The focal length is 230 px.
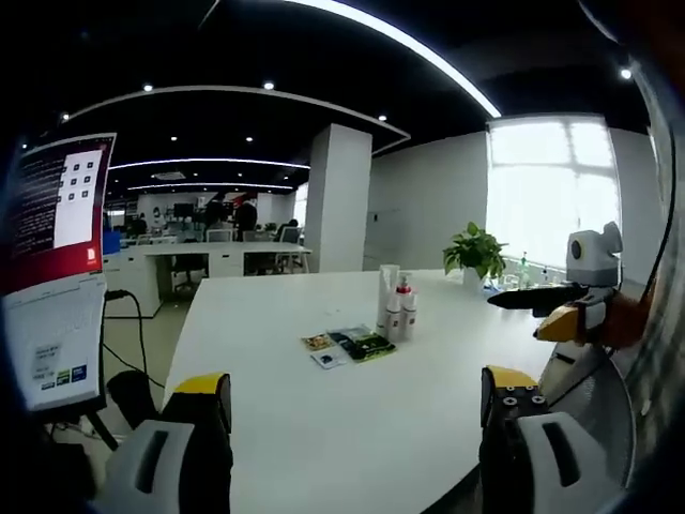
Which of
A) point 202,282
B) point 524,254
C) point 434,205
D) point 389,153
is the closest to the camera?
point 202,282

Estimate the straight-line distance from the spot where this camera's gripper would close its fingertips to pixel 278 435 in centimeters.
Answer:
22.1

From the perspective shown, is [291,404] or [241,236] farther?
[241,236]

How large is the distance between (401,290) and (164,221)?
530.6cm

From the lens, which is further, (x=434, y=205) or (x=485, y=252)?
(x=434, y=205)

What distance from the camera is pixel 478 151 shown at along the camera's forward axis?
7.427 ft

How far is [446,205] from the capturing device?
2.761 meters

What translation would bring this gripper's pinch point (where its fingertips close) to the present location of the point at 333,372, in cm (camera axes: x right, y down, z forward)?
(-3.4, 14.1, 27.3)

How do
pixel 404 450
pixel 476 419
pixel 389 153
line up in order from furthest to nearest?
pixel 389 153, pixel 476 419, pixel 404 450

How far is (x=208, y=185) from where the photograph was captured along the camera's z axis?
177.79 inches

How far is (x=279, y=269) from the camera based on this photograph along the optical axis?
304.5cm

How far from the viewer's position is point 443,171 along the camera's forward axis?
108.36 inches

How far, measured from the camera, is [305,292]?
88.6cm

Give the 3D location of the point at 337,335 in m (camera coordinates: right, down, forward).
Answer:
(-0.037, 0.160, 0.541)

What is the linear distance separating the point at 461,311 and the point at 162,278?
10.148 ft

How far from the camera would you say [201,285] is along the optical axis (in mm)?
829

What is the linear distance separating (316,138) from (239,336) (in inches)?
134.29

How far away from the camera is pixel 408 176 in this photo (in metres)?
3.294

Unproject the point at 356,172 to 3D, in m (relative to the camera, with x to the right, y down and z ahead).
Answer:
(0.062, -1.375, 2.974)

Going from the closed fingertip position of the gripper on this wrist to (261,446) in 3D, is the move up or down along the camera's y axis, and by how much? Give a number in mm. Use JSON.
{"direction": "down", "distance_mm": 172}

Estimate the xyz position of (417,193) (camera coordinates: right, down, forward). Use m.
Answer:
(0.983, -1.165, 3.166)

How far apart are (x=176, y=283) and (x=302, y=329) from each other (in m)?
3.085

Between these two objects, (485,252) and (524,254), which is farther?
(524,254)

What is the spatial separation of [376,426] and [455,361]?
266 millimetres

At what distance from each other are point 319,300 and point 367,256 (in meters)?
3.380

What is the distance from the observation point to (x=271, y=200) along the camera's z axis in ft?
15.668

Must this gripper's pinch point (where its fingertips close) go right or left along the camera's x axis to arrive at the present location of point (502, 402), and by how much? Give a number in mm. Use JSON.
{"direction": "right", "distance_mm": 61}
